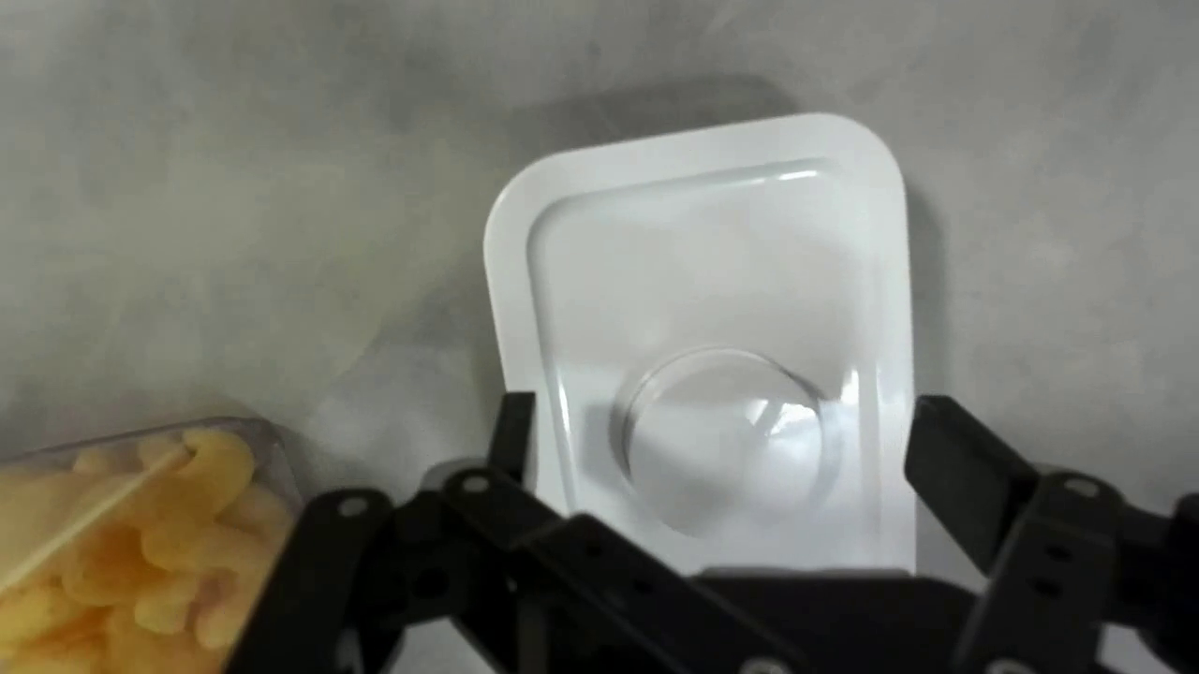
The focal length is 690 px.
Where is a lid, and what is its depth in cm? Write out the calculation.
Location: (697, 249)
Edge pixels: (501, 355), (910, 339)
Span in pixels = √((910 - 501)² + (355 - 339)²) = 409 px
Real span ≈ 11.0 cm
Depth = focal length · real span / span in pixels = 690 · 11.0 / 409 = 18.6 cm
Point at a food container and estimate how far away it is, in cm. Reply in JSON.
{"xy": [147, 513], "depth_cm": 17.0}
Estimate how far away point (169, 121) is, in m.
0.19
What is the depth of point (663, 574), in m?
0.09
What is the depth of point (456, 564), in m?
0.11
